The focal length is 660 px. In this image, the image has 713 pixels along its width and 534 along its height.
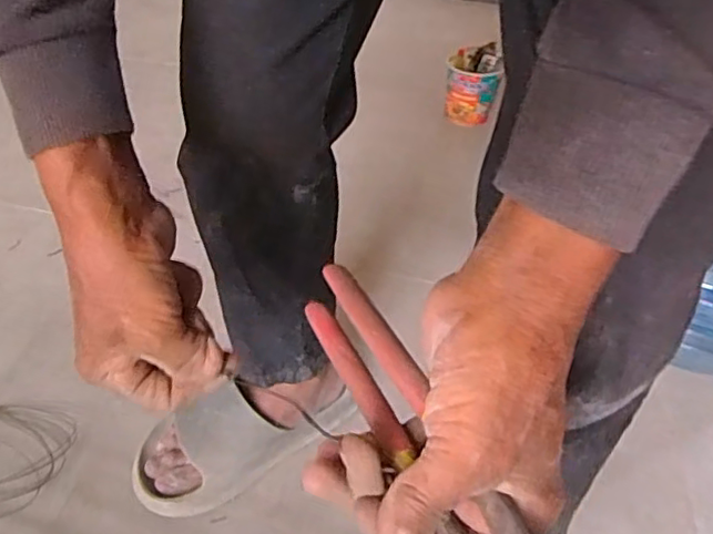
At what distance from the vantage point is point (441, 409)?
26.0 cm

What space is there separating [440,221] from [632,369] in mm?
817

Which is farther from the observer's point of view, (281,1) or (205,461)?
(205,461)

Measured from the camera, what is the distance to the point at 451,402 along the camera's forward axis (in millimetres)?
258

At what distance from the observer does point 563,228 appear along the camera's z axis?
0.26 metres

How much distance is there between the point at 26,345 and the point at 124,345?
53.9 centimetres

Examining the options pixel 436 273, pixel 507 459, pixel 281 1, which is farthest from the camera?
pixel 436 273

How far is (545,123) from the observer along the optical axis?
0.867ft

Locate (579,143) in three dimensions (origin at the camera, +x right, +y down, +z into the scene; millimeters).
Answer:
(79, -45, 253)

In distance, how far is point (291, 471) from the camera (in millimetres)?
697

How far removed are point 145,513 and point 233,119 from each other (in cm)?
43.0

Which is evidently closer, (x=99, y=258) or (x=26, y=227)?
(x=99, y=258)

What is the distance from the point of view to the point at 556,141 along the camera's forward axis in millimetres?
258

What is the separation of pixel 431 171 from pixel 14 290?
728mm

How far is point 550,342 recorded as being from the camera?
259 mm

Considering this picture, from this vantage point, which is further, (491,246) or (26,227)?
(26,227)

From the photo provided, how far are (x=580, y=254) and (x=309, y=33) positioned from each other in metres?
0.23

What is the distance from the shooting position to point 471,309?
10.52 inches

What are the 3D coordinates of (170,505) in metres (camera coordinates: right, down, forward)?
(-0.182, 0.232, 0.627)

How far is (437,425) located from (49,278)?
0.75 m

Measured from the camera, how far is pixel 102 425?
69.1cm

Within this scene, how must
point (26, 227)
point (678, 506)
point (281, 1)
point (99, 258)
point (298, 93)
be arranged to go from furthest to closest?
1. point (26, 227)
2. point (678, 506)
3. point (298, 93)
4. point (281, 1)
5. point (99, 258)

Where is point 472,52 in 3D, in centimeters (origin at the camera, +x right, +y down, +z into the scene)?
(20.8, -39.7, 125.0)
